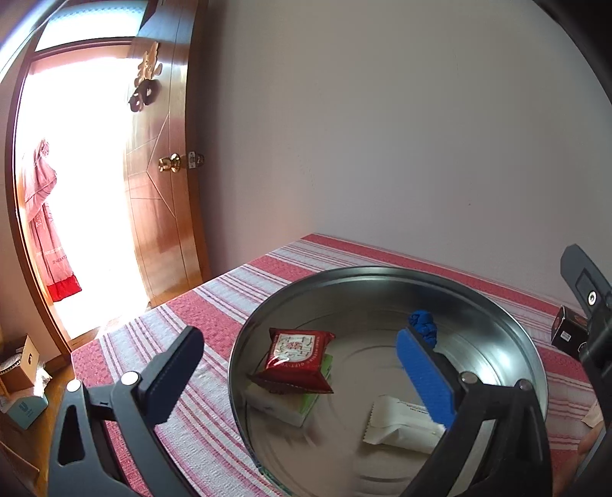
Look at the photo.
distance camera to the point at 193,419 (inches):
6
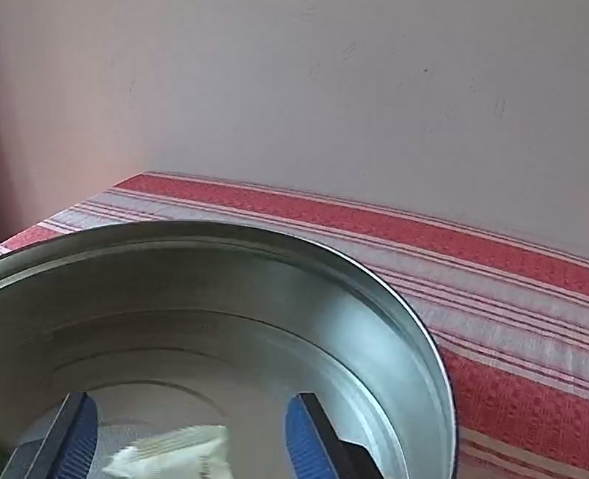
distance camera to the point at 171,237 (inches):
10
